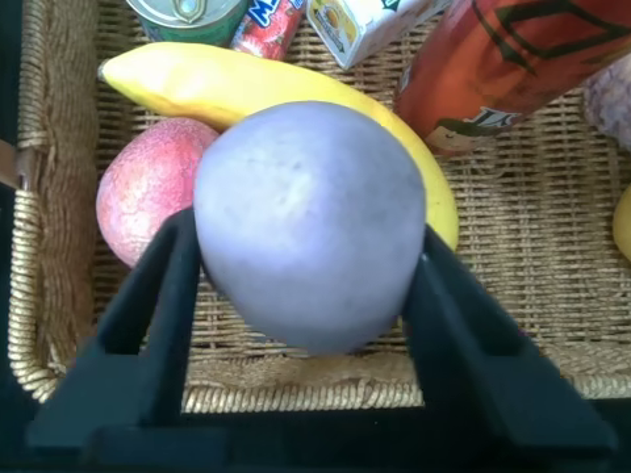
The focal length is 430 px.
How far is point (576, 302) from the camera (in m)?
0.231
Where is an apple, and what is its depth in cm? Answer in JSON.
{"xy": [141, 191], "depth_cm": 16.5}
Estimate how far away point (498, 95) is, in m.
0.163
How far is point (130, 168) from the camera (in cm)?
16.9
